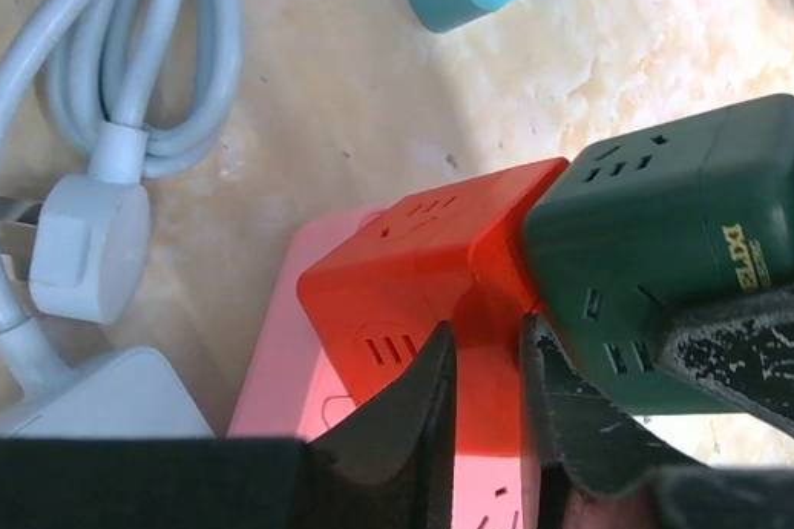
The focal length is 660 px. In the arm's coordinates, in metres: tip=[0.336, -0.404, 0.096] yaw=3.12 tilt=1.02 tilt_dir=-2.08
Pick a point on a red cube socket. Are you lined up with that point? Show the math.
Red cube socket: at (426, 261)
Spot straight below the gripper: (489, 331)
Error right in the picture ≈ -0.012 m
Error up in the picture ≈ 0.016 m
Picture right, in the arm's axes = (cos(yaw), sin(yaw)) = (cos(3.12), sin(3.12)) = (-1.000, 0.022)
Picture up, in the arm's axes = (-sin(yaw), cos(yaw)) = (-0.022, -1.000)
Move = error right × picture right + error up × picture up = -0.012 × (-1.000, 0.022) + 0.016 × (-0.022, -1.000) = (0.012, -0.016) m
Target = tip + move = (0.336, -0.404) + (0.012, -0.016) = (0.348, -0.420) m
Length of the move = √(0.012² + (-0.016)²) = 0.02000 m
Lined up (within 0.02 m)? 0.02000 ≥ 0.02, so no
